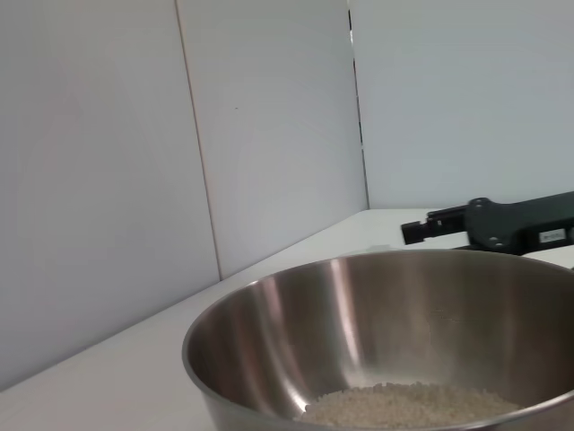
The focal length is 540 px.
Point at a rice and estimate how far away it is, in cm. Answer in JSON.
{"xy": [391, 406], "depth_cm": 35.3}
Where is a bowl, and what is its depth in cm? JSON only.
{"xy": [459, 318], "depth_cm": 36.1}
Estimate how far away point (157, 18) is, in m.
0.600
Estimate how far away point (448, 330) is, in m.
0.365
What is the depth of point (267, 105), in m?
0.750
